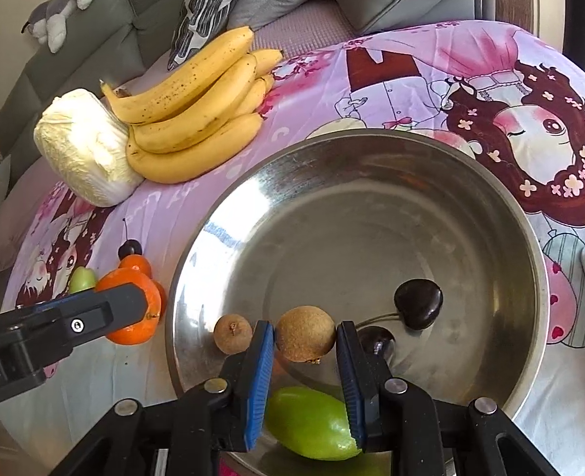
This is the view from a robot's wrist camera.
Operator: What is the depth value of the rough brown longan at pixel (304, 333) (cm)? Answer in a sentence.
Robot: In this image, the depth of the rough brown longan at pixel (304, 333) is roughly 11.4 cm.
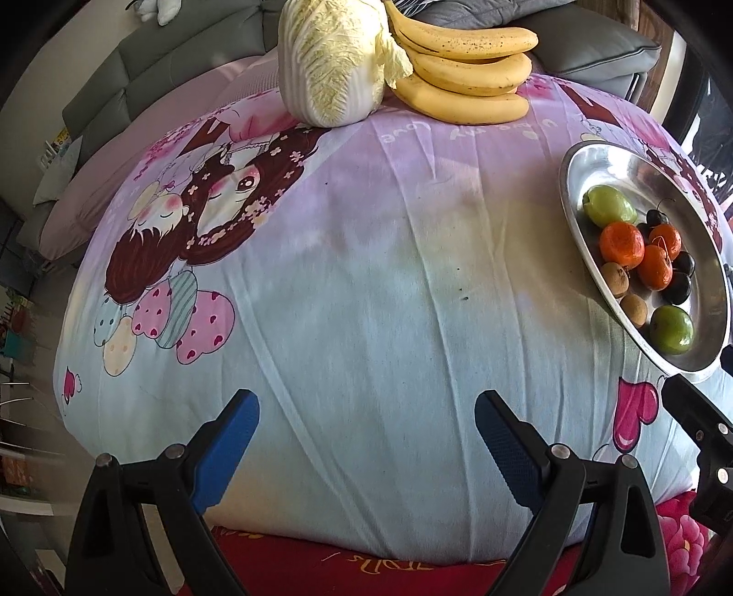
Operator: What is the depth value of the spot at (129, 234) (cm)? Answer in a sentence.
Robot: In this image, the depth of the spot at (129, 234) is roughly 25.6 cm.
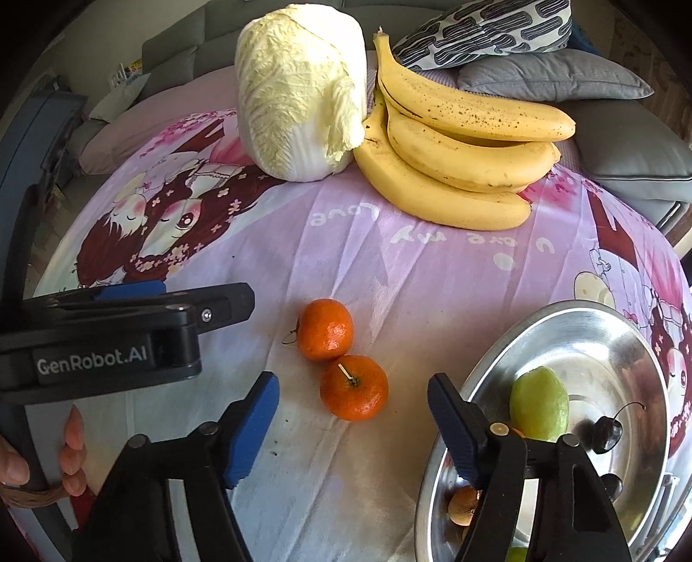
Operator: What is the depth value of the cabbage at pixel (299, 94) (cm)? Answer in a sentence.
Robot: In this image, the depth of the cabbage at pixel (299, 94) is roughly 13.2 cm.
